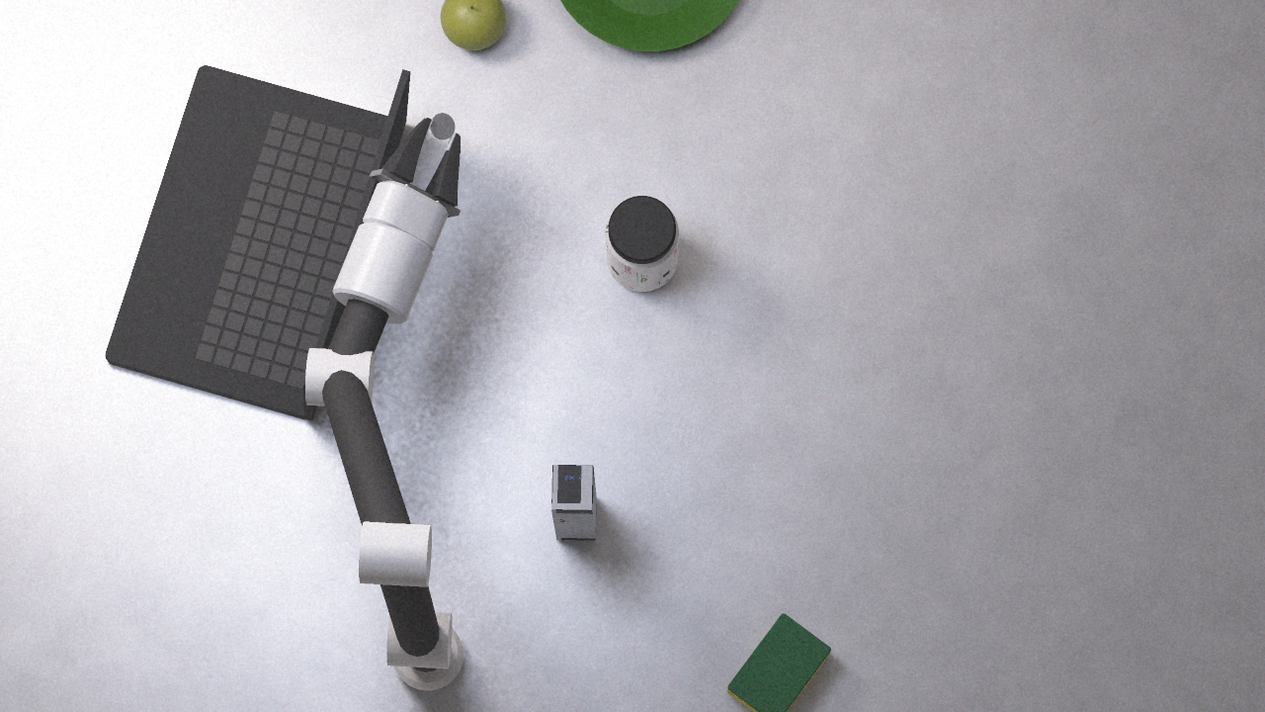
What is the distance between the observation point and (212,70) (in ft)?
11.642

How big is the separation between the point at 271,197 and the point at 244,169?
1.56 inches

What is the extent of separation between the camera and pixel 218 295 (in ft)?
11.485

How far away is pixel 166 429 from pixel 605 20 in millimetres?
600

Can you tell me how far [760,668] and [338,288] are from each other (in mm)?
568

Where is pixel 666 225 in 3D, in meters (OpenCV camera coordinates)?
(0.033, -0.125, 3.395)

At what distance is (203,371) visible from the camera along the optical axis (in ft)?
11.437

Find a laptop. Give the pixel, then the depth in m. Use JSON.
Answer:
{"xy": [251, 238], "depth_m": 3.513}

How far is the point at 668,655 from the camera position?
343.9cm

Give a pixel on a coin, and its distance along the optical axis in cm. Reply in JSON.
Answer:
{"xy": [443, 126], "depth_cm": 325.7}

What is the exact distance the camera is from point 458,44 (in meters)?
3.531

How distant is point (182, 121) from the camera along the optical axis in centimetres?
353.8

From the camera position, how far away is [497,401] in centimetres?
349.0

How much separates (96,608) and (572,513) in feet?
1.642

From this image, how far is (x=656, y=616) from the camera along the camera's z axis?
3446 millimetres

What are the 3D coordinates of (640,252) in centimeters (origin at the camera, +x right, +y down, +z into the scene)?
(0.8, -9.9, 339.0)
